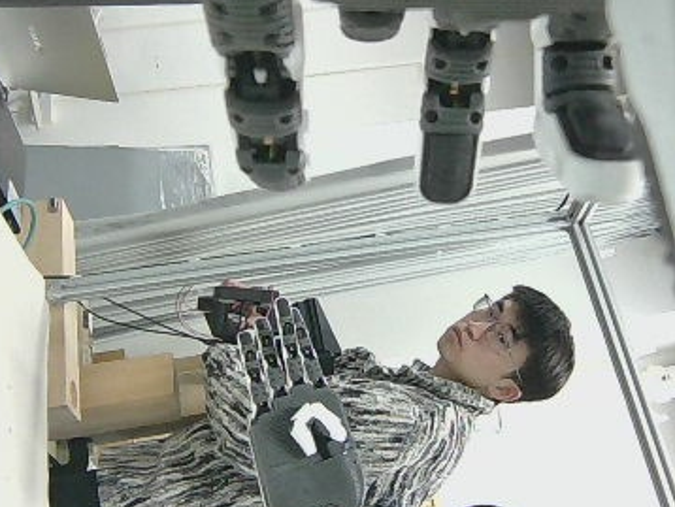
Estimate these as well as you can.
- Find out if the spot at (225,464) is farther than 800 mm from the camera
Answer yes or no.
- Yes
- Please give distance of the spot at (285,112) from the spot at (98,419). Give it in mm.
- 1573 mm
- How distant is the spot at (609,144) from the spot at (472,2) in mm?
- 87 mm
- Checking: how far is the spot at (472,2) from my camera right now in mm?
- 118 mm
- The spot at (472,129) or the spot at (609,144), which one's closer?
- The spot at (609,144)
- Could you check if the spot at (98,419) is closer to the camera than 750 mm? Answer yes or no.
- No
